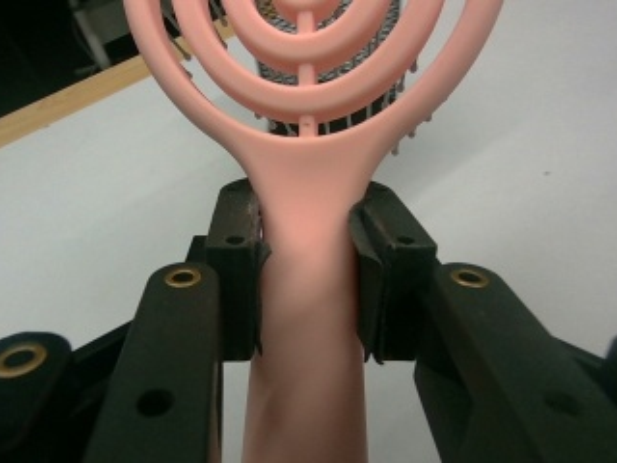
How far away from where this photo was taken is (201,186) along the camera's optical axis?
0.832 feet

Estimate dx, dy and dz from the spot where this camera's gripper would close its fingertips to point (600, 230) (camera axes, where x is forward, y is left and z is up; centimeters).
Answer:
(9.0, -13.3, 0.2)

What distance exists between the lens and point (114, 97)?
1.120 ft

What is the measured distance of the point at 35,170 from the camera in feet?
0.930

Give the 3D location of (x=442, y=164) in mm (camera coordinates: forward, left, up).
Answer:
(242, -75, 37)

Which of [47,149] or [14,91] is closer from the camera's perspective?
[47,149]

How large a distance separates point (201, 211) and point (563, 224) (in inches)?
7.29

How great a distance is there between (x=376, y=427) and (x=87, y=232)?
0.190 meters

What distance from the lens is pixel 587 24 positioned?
0.320 metres

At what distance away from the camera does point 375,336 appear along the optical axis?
7.3 cm

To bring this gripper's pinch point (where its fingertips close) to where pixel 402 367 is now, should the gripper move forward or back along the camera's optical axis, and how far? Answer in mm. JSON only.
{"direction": "forward", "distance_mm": 58}

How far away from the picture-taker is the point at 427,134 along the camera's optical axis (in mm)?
260

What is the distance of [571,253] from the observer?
196mm

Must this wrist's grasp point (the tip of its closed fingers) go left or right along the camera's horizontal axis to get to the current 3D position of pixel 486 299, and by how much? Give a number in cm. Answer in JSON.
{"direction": "right", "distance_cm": 2.5}

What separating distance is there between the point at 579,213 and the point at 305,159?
0.599 feet

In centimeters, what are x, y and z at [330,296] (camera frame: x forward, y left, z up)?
(8.2, -0.4, -1.3)

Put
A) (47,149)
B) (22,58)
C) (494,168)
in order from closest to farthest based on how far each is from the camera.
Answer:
(494,168), (47,149), (22,58)

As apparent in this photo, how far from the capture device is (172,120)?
0.306m

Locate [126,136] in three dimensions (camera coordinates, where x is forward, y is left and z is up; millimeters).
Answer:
(300, 135, 71)

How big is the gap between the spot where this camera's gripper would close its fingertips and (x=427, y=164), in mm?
152

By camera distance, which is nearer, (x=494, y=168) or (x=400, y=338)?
(x=400, y=338)

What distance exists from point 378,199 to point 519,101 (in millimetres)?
233

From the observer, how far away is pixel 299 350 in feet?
0.268

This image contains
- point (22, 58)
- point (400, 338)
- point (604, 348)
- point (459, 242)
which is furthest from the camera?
point (22, 58)

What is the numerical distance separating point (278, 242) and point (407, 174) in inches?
6.83

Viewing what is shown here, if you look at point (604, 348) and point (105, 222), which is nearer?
point (604, 348)
